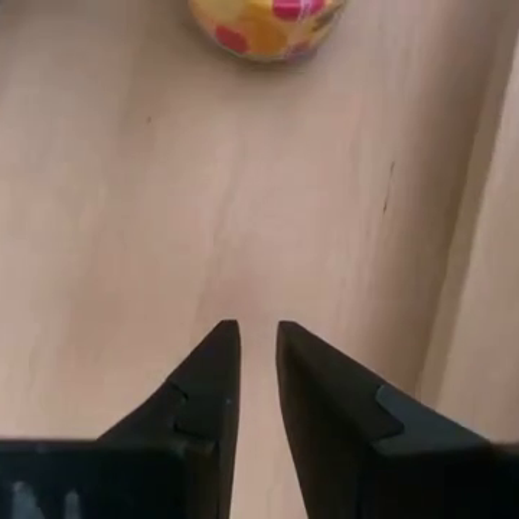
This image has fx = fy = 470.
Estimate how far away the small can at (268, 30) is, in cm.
16.4
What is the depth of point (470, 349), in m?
0.150
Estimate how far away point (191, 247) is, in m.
0.188
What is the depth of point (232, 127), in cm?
18.8
